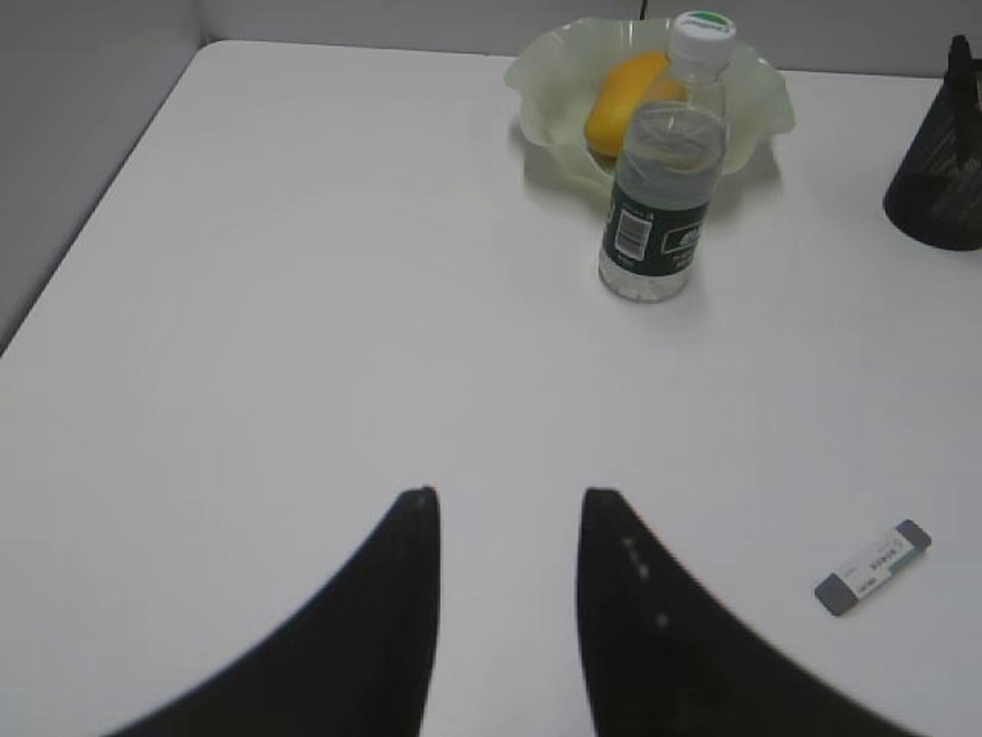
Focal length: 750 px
fingertips to the bottle, forward component along the approach axis only? (in inches) A rough figure will do. Answer in JSON. Answer: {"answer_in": 13}
How far apart sideways are the gripper tips and the bottle, and in what direction? (in inches) A rough figure will do. Answer in JSON. Positive means right. Answer: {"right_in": 4}
